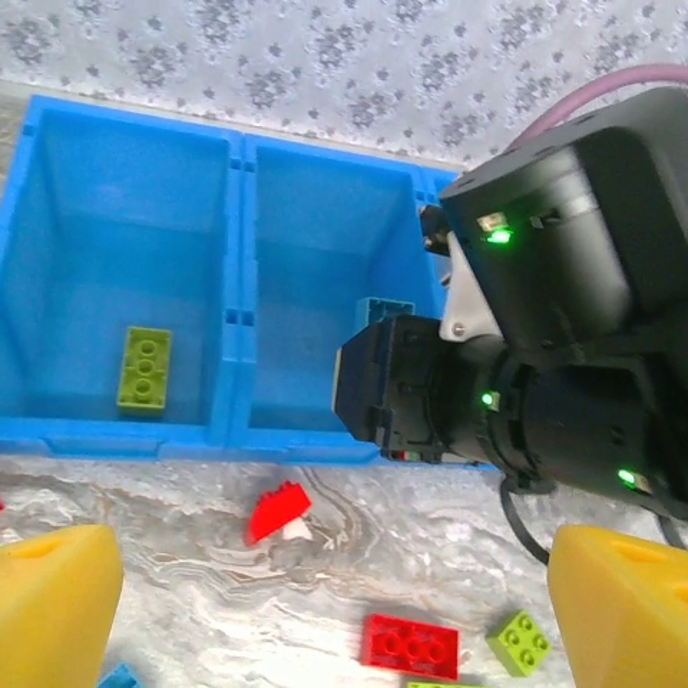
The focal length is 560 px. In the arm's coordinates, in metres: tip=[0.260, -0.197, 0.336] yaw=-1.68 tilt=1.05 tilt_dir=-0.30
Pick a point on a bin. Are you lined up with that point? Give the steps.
Bin: pixel (98, 435)
Spot straight below the gripper: (177, 661)
Gap right in the image ≈ -0.070 m
Gap up in the image ≈ 0.121 m
Image right, in the arm's axes = (cos(yaw), sin(yaw)) = (cos(-1.68), sin(-1.68)) = (-0.109, -0.994)
Image up, in the arm's axes = (-sin(yaw), cos(yaw)) = (0.994, -0.109)
Move = gap right × image right + gap up × image up = -0.070 × (-0.109, -0.994) + 0.121 × (0.994, -0.109) = (0.128, 0.056) m
Goal = tip + move = (0.260, -0.197) + (0.128, 0.056) = (0.388, -0.141) m
Length of the move = √(0.128² + 0.056²) = 0.140 m
Lined up (within 0.02 m)? 0.140 ≥ 0.02, so no
